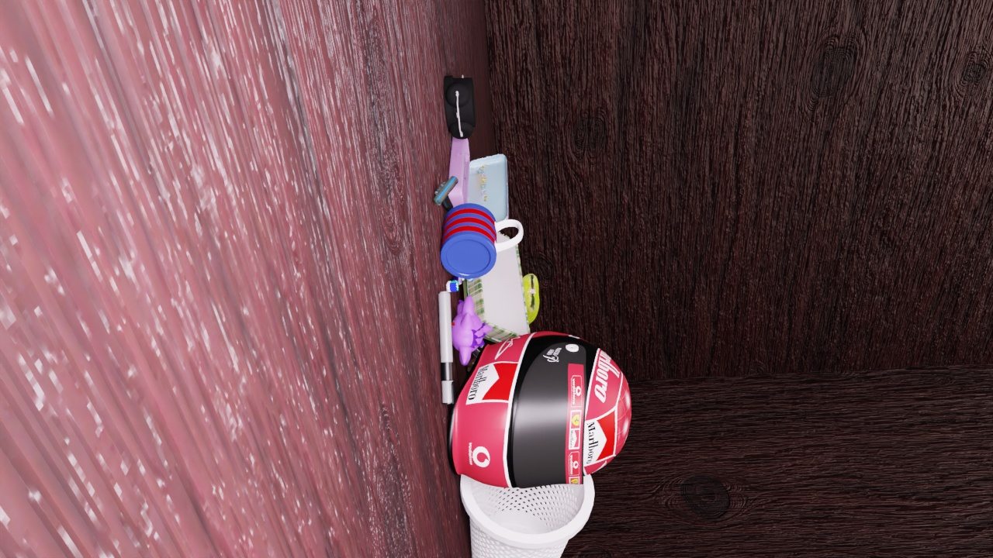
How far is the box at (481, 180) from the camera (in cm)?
117.2
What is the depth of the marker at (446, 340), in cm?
89.4
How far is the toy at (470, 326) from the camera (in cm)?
100.7
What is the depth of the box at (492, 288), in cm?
119.9
